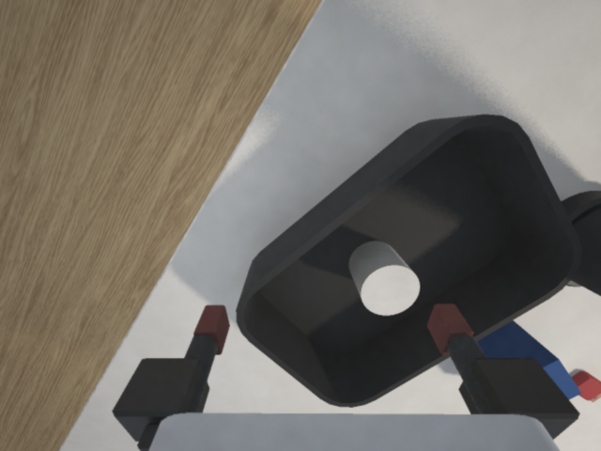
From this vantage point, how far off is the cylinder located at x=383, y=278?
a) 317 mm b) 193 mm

b)

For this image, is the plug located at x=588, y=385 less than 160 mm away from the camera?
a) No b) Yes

a)

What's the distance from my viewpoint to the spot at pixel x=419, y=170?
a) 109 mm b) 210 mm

b)

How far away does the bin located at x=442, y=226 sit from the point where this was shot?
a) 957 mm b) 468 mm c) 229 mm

c)

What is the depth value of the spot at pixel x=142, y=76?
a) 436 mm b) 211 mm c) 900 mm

c)

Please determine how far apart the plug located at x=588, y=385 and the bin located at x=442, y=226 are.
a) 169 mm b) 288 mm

b)

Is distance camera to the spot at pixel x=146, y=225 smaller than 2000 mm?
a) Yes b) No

a)

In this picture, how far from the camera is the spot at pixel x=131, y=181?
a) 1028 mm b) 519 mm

a)

